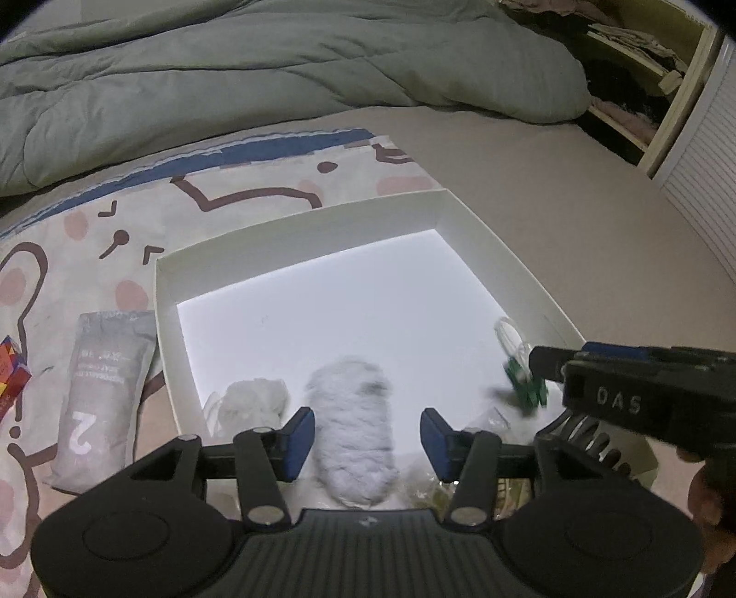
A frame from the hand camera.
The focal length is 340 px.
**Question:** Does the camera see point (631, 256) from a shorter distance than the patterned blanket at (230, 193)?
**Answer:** No

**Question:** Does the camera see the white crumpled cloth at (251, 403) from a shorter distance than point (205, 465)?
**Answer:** No

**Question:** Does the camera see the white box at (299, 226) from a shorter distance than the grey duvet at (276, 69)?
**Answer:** Yes

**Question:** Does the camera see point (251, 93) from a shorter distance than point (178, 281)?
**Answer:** No

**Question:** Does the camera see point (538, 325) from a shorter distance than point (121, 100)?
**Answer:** Yes

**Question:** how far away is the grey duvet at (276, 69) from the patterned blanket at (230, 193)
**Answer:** 0.316 m

